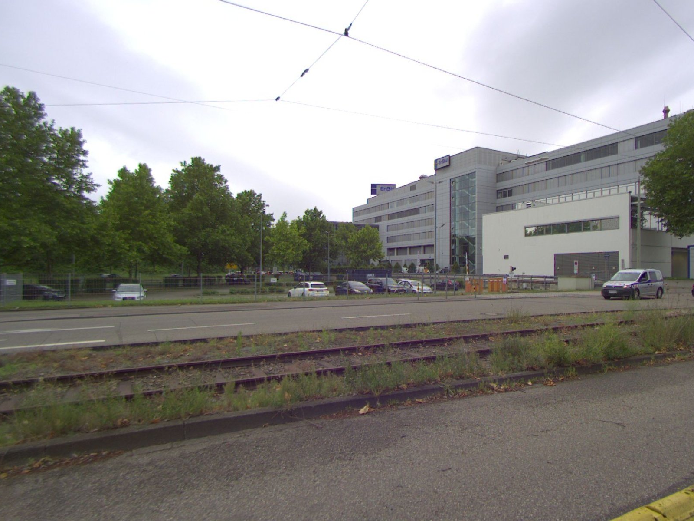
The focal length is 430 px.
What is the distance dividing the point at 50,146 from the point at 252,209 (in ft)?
125

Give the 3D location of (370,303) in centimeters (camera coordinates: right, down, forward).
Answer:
(107, 188, 1936)

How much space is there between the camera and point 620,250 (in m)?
47.4

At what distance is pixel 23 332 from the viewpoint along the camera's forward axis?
37.0 feet

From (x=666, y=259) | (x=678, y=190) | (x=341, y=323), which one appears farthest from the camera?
(x=666, y=259)

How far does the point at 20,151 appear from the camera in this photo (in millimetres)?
35003

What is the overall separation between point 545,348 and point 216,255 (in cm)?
6763

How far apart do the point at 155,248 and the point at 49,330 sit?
43.0m

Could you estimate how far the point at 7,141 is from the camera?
32.2 metres

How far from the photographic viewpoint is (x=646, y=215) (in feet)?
161

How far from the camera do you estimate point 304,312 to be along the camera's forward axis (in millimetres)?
15254

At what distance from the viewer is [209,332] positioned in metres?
11.0

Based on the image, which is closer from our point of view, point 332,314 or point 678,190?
point 332,314

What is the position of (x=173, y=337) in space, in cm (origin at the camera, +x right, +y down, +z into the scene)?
(-372, 160, 942)

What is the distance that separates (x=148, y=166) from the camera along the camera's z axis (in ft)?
164

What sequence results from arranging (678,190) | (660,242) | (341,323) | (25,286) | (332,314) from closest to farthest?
(341,323)
(332,314)
(25,286)
(678,190)
(660,242)

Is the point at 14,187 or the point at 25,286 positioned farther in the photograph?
the point at 14,187

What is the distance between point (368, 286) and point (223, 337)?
15137 mm

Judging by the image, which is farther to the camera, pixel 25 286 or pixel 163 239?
pixel 163 239

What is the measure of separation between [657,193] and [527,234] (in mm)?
17856

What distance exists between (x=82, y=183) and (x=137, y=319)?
2973 centimetres

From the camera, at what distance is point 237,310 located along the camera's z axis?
16.7 meters

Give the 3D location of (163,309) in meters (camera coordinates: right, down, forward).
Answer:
(-7.06, 1.83, 16.95)
